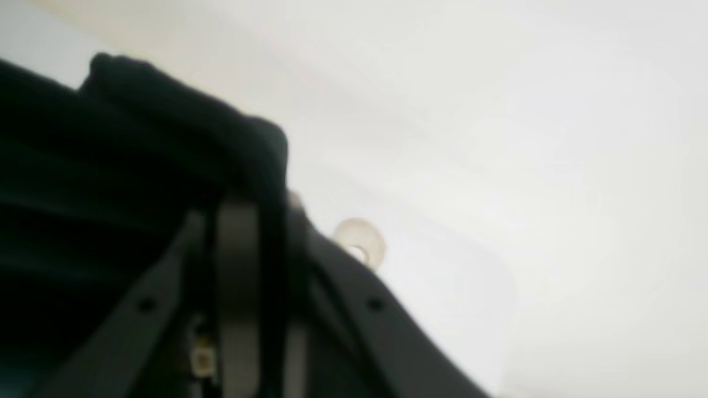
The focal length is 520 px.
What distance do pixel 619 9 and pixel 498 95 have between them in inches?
4.90

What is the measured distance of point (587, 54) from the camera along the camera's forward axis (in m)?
0.522

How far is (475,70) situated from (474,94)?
0.098 ft

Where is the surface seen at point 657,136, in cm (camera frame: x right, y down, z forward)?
(29.1, -5.8, 57.9)

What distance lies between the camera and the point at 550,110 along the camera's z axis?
0.577 meters

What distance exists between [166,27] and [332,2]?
0.195 metres

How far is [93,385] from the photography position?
61mm

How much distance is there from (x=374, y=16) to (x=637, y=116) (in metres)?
0.270

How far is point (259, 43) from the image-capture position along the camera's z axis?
57.7cm

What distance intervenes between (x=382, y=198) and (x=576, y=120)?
0.213 m

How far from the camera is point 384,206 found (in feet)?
2.112

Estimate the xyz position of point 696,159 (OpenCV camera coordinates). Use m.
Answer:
(0.334, -0.036, 0.591)

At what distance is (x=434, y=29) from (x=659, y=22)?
0.177 meters

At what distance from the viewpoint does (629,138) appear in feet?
1.925

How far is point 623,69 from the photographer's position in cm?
52.8

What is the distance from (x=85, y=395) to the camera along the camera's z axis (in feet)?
0.192

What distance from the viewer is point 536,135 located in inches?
23.95

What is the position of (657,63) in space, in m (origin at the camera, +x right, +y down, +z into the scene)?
(0.256, -0.114, 0.516)
